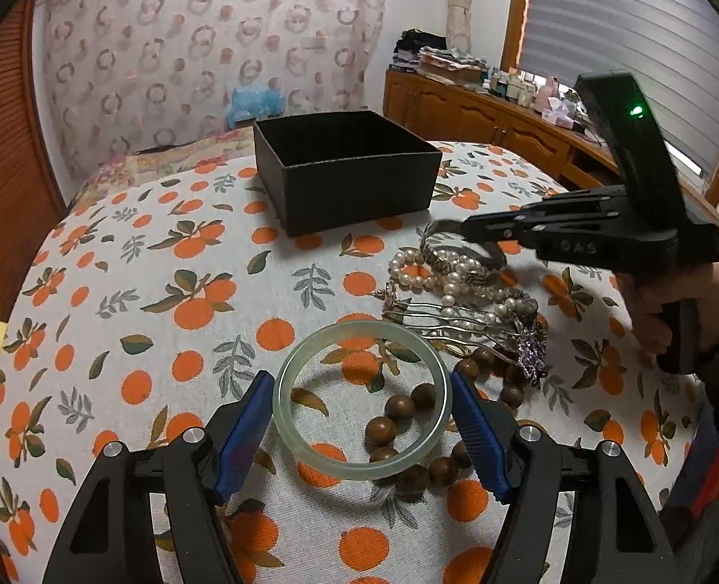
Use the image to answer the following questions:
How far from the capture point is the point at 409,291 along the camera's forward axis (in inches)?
7.50

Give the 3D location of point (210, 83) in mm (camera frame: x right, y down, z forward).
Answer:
(-950, -1331, 1422)

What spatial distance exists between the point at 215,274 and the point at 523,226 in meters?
0.200

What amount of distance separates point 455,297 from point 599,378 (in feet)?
0.394

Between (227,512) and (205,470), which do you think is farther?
(227,512)

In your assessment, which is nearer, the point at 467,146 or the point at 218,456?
the point at 218,456

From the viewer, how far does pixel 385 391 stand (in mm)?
144

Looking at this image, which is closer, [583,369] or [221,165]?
[583,369]

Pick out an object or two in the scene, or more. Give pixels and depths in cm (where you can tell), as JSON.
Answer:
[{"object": "pale green jade bangle", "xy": [359, 399]}, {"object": "orange-print tablecloth", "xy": [175, 276], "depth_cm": 18.2}]

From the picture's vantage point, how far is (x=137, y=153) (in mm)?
1003

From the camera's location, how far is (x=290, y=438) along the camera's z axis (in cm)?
10.1

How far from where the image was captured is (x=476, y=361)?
15.0cm

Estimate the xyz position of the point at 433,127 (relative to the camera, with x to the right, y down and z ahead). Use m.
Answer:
(0.467, -1.045, 1.690)

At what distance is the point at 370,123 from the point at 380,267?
0.611ft

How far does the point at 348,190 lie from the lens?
0.208m

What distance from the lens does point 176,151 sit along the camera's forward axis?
1058mm

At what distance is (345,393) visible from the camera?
0.142m

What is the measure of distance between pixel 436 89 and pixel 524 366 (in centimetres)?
195.6
